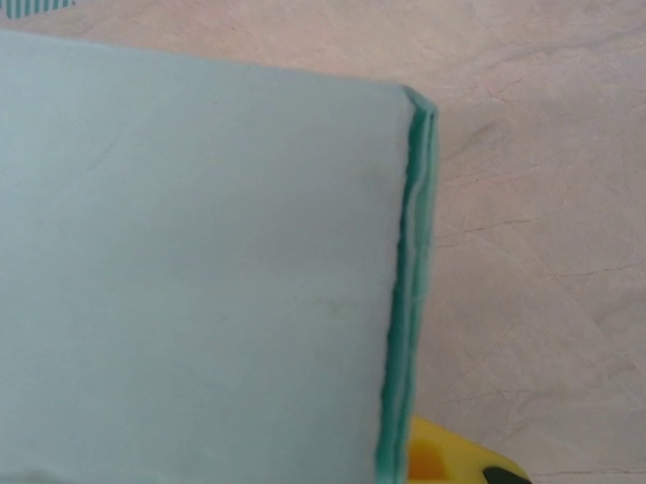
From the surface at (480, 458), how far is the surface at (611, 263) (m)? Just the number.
0.186
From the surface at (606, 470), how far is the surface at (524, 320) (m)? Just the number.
0.066
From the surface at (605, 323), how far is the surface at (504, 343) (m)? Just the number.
0.045
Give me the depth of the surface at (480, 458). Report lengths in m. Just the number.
0.065
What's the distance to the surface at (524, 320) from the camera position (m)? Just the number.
0.207
